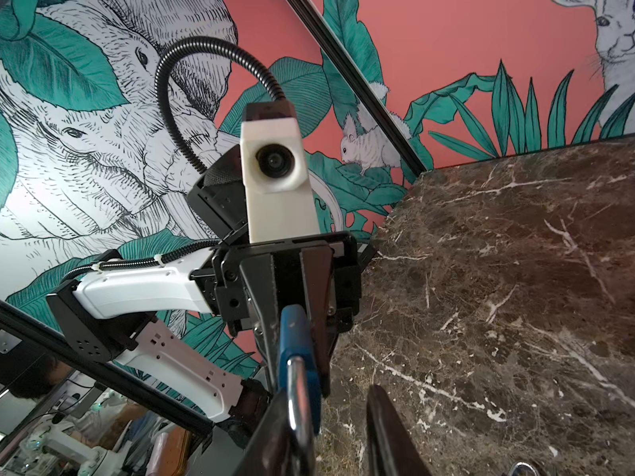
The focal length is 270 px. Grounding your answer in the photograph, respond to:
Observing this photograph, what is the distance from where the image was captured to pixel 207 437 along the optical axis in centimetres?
74.8

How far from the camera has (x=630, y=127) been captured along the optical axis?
43.0 centimetres

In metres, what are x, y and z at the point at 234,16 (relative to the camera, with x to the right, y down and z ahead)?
(-0.212, -0.534, 0.714)

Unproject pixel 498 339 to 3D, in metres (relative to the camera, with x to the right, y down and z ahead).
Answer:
(0.250, 0.131, 0.354)

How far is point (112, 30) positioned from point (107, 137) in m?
0.22

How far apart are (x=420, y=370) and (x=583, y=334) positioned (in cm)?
20.9

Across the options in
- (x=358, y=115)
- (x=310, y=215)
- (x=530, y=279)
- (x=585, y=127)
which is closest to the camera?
(x=310, y=215)

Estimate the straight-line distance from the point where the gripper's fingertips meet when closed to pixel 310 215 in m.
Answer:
0.11

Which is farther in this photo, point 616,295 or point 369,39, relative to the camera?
point 369,39

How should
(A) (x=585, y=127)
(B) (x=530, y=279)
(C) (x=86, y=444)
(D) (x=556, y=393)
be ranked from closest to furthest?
1. (D) (x=556, y=393)
2. (B) (x=530, y=279)
3. (A) (x=585, y=127)
4. (C) (x=86, y=444)

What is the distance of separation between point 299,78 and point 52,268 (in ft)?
2.52

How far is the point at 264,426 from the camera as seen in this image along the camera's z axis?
0.07 m

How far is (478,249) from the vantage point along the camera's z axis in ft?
1.59

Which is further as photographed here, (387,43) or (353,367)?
(387,43)

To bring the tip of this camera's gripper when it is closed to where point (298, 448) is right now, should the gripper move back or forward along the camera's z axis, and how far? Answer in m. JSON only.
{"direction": "back", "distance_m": 0.025}

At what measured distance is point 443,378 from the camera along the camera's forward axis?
1.228 ft

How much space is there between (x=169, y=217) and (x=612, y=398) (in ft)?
2.76

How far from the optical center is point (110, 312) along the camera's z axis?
348mm

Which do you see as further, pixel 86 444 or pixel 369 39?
pixel 86 444

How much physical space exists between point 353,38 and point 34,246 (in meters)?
0.92

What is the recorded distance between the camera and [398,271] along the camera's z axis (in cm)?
62.1

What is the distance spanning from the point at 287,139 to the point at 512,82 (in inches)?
23.55

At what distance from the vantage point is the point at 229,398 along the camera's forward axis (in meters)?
0.46

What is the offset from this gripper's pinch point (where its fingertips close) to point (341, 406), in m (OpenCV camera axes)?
(0.041, 0.237, 0.387)

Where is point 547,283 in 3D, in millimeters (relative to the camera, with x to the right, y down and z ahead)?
(318, 59, 354)

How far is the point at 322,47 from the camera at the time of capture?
79.4 centimetres

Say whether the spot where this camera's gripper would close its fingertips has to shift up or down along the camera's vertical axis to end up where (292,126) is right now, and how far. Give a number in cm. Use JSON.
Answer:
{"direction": "up", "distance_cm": 10.8}
